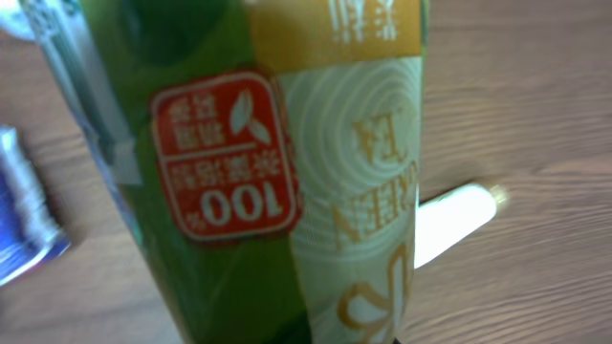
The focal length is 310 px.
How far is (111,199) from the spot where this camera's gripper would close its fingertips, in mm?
304

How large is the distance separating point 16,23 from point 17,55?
0.040 m

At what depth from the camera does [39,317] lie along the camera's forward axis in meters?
0.307

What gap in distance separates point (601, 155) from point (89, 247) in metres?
0.668

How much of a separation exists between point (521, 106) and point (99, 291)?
562 mm

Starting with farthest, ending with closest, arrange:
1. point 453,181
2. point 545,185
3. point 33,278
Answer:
point 545,185, point 453,181, point 33,278

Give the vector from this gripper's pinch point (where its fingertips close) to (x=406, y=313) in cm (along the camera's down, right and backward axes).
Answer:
(14.1, 12.8, -28.4)

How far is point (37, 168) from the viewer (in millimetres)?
311

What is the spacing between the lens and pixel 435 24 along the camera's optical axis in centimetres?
40.1

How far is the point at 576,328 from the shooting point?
0.422 meters

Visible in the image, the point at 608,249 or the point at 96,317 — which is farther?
the point at 608,249

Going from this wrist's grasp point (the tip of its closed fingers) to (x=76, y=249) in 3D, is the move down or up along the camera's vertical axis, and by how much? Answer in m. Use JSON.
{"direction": "down", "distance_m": 0.047}

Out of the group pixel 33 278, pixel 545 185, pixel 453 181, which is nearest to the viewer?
pixel 33 278

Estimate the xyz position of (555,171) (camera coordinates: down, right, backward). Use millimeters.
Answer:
(1, 350, -427)

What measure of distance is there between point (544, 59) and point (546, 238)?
249 millimetres

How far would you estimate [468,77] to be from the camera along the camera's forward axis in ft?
1.335

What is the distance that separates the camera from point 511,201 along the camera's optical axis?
41.2cm

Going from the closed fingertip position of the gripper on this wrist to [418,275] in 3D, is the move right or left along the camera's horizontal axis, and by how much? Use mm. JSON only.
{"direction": "right", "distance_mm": 143}

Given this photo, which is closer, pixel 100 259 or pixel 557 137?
pixel 100 259

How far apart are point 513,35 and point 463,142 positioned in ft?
0.564

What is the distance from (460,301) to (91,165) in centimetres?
46.0

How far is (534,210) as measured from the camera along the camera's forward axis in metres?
0.418

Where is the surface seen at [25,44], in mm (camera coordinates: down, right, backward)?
(-128, -283, -313)

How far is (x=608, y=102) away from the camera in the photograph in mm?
448

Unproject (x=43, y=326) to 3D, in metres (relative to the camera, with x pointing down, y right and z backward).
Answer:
(0.156, -0.259, -0.307)

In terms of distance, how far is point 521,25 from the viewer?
42.6 centimetres
